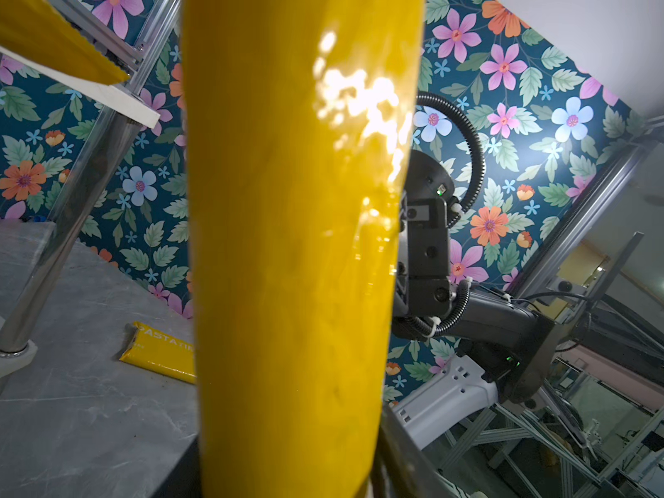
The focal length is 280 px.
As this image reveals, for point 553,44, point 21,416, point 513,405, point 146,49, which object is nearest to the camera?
point 21,416

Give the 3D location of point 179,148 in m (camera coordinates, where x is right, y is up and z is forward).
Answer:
(-0.372, 0.227, 0.639)

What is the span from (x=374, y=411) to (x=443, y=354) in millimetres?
755

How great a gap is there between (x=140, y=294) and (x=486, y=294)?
0.66 m

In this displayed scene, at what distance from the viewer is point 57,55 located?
95 mm

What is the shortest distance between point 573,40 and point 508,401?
2.327ft

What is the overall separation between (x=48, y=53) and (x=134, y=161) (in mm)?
677

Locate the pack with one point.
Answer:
[296,258]

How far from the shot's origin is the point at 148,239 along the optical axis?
26.07 inches

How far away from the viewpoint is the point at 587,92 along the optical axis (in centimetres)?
67.3

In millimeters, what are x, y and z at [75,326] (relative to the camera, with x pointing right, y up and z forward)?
(-418, -119, 408)

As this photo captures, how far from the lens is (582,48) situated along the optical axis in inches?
26.01

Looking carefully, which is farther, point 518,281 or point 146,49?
point 518,281

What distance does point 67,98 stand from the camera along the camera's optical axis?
0.51 meters

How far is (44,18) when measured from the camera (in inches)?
3.40

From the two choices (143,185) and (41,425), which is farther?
(143,185)

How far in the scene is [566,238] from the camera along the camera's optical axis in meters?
0.68

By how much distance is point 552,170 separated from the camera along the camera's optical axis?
0.69m
